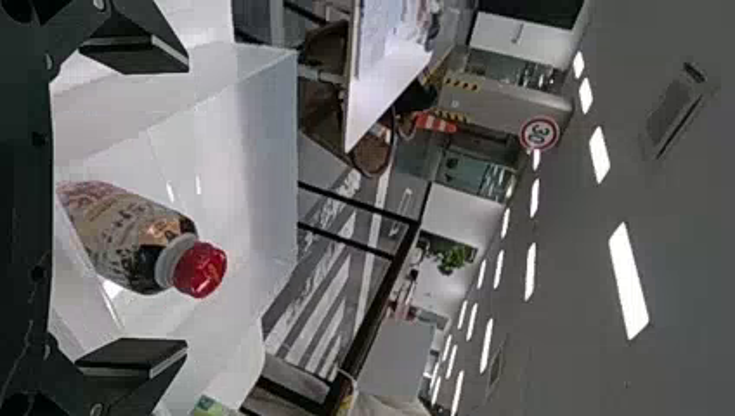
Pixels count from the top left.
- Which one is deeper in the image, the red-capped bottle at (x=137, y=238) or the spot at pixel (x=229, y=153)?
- the spot at pixel (x=229, y=153)
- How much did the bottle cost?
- Can't tell from the photo.
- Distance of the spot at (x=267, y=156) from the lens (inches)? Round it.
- approximately 19 in
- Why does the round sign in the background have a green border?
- The border of the round sign is actually red, not green.
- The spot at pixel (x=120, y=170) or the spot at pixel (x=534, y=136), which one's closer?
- the spot at pixel (x=120, y=170)
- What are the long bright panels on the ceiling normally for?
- Lighting the room.
